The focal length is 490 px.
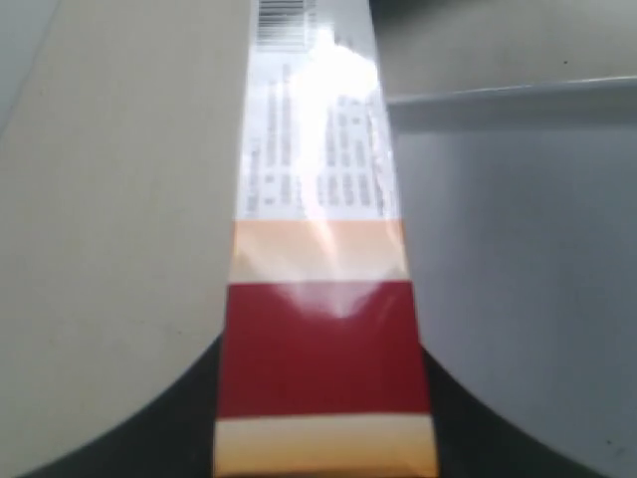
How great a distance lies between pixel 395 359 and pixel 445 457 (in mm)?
14

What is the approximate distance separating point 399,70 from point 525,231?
12.6 centimetres

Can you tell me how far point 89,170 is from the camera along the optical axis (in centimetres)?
38.7

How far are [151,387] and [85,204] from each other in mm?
160

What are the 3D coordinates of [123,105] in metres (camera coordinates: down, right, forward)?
(-0.091, -0.156, 0.400)

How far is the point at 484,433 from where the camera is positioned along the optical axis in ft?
0.23

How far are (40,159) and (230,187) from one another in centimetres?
20.6

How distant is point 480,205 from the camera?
246mm

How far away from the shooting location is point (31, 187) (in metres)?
0.41

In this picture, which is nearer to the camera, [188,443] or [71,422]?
[188,443]

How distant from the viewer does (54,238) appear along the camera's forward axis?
1.225 feet

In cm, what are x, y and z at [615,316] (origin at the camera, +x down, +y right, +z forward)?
(4.1, 12.4, 20.6)

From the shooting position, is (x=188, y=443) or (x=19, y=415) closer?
(x=188, y=443)

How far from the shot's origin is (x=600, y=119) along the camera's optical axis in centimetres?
23.8

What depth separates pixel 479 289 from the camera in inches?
9.12

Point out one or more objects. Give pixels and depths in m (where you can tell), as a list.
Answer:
- tray (518, 249): 0.231 m
- medicine box (318, 249)

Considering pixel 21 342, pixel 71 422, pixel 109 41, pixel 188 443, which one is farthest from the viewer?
pixel 109 41

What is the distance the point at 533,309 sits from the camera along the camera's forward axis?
0.22 m
